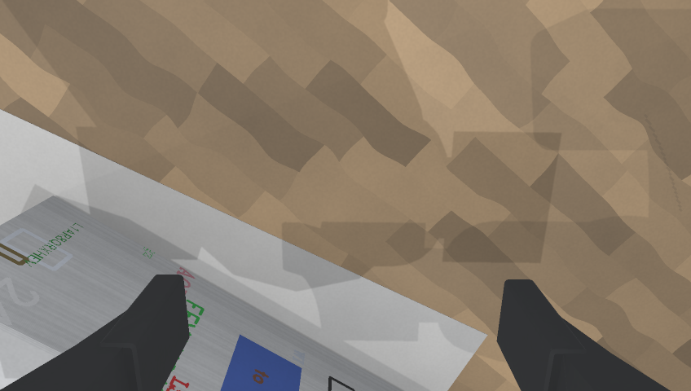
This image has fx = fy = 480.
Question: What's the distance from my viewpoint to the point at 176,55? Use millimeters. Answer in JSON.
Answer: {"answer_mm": 127}

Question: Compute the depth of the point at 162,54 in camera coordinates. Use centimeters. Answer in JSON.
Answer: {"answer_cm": 12.7}

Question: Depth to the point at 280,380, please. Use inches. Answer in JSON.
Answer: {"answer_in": 5.1}

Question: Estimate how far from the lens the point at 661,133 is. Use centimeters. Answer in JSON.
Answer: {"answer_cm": 13.5}

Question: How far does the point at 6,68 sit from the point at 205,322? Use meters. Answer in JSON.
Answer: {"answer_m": 0.087}

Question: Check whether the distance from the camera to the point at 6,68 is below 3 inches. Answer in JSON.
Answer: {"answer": false}

